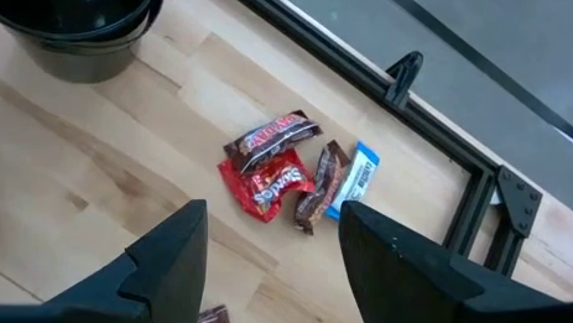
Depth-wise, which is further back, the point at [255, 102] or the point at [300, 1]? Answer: point at [300, 1]
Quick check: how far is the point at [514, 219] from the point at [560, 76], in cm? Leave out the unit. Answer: 175.0
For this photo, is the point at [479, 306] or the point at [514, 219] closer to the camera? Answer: point at [479, 306]
